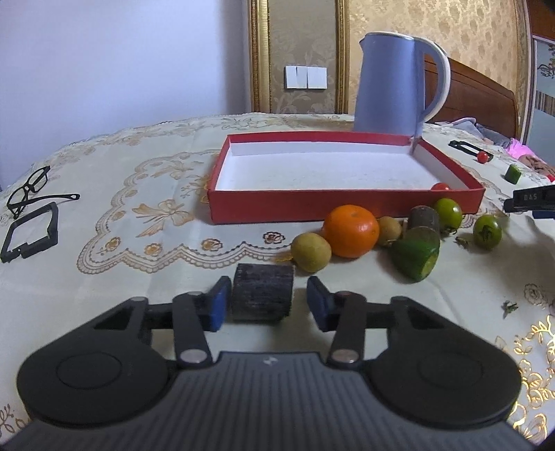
**Question:** I need the width of the green fruit at [311, 251]. [inches] Answer in JSON.
**Answer:** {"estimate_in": 1.0}

**Question:** Could you figure out which of the box and the green fruit at [311, 251] is farther away? Answer in JSON.
**Answer:** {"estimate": "box"}

